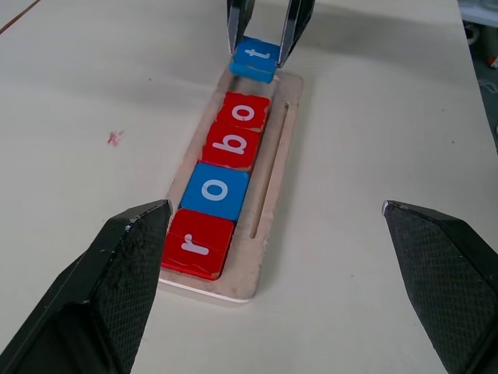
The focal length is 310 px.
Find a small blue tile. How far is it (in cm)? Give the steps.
Location: (215, 191)
Edges: (188, 183), (243, 197)
Size in the image = √((243 − 188)² + (197 − 183)²) = 57 px
Real size ≈ 3.1 cm
Distance from the camera = focal length × real size / size in the image = 310 × 3.1 / 57 = 16.9 cm
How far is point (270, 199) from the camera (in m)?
0.172
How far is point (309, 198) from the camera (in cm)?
18.1
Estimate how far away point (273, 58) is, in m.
0.198
